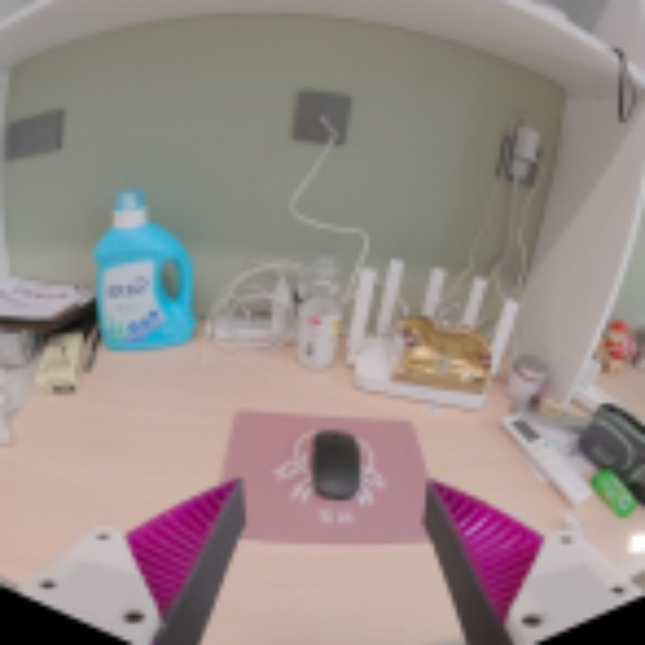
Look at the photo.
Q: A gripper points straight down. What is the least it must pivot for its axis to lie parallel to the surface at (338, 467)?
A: 84°.
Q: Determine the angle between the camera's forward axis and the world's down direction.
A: 63°.
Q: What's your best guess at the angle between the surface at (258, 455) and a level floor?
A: 0°.
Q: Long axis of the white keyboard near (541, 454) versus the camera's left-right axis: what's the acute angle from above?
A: 68°.
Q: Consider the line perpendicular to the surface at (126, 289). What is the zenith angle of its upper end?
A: 87°.
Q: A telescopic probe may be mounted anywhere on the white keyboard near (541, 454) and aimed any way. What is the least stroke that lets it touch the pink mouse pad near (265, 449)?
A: 6 inches.
